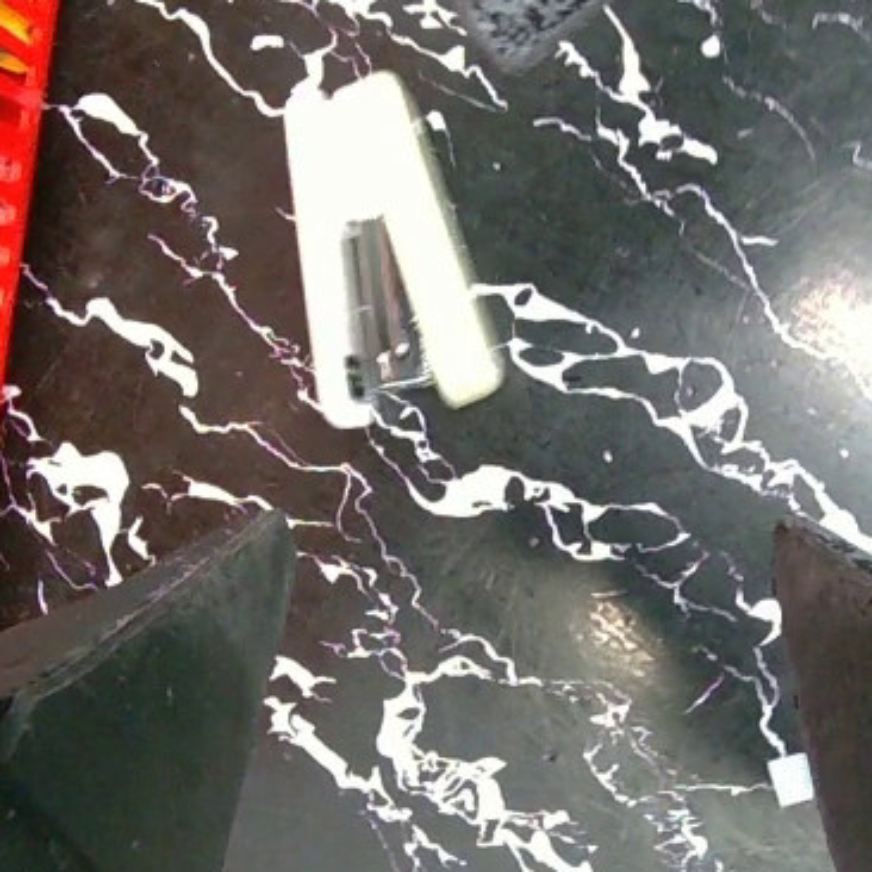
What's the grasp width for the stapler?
Around 5.0 centimeters, I'd say.
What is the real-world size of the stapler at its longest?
Somewhere around 9.4 centimeters.
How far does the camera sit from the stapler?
I'd estimate 28.2 centimeters.
